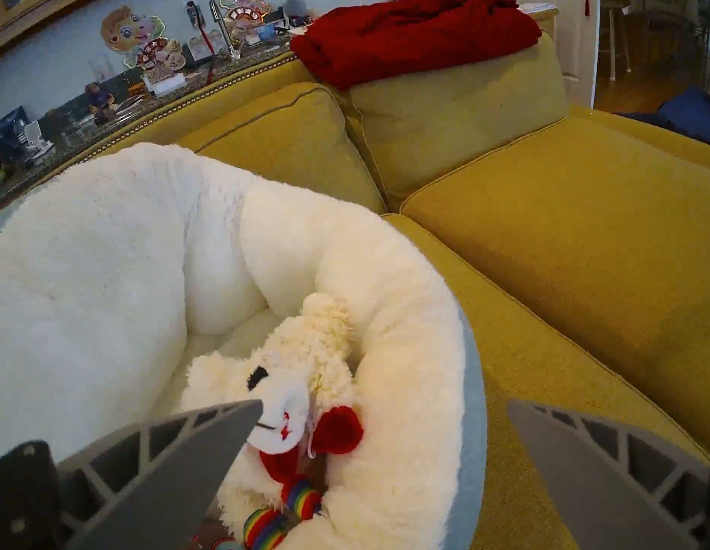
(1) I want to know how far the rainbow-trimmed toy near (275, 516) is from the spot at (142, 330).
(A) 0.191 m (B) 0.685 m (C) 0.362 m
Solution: A
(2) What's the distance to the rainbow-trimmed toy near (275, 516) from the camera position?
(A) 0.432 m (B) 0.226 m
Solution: B
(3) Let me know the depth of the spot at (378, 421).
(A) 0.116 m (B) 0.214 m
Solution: B
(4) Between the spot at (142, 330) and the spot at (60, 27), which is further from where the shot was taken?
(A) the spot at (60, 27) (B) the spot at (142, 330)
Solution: A
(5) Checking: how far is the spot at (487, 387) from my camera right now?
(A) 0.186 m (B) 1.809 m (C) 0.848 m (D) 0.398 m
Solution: D
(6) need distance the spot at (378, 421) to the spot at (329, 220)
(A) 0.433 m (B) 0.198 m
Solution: B
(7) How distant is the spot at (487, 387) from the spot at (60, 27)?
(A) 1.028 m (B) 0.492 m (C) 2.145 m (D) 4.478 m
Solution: C
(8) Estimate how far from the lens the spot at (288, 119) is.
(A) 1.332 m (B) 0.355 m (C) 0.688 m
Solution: C
